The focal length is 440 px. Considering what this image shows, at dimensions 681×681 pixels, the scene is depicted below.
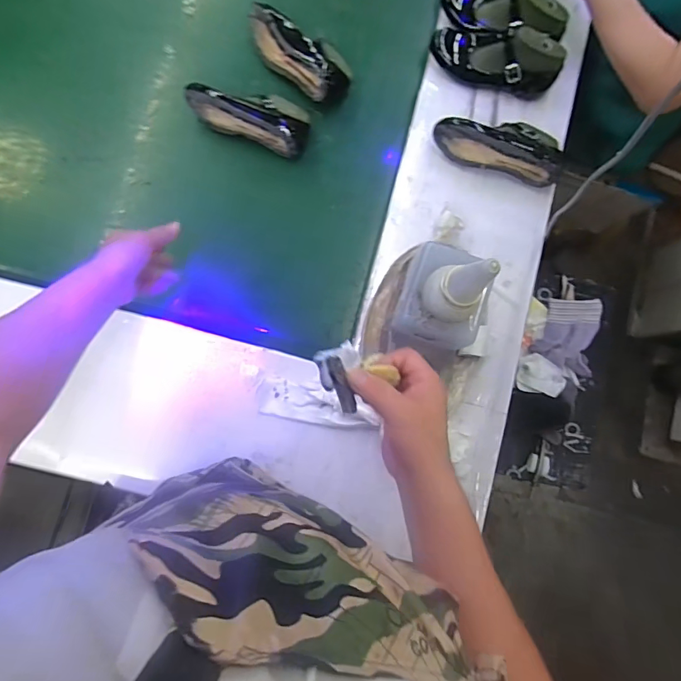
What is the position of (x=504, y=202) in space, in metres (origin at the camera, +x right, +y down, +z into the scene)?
(0.264, -0.221, 0.712)

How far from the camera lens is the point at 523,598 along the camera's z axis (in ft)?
4.681

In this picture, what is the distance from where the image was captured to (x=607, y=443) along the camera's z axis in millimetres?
1480

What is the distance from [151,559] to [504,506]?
1.386m

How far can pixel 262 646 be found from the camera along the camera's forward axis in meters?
0.199

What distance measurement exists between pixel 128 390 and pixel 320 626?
1.701 ft

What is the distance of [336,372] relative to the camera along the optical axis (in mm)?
421

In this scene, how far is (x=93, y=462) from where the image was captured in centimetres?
62.4

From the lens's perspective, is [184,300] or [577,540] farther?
[577,540]

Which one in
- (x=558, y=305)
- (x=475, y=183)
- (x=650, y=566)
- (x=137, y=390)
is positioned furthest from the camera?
(x=650, y=566)

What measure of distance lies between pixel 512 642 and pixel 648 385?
4.180 ft

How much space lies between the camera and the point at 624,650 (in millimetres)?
1392

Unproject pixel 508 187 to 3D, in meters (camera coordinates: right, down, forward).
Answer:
(0.271, -0.246, 0.714)

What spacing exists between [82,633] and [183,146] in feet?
2.441

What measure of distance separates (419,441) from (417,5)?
0.794m

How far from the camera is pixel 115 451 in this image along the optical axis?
634mm

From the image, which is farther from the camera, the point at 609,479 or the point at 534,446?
the point at 609,479

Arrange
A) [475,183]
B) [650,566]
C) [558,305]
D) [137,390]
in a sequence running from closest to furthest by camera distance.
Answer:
[137,390] < [475,183] < [558,305] < [650,566]

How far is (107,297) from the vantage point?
488mm

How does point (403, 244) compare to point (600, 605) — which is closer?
point (403, 244)

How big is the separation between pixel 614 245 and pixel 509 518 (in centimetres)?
93.6

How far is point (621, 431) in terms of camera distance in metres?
1.434

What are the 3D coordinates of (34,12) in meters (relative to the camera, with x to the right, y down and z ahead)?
(-0.524, -0.563, 0.760)
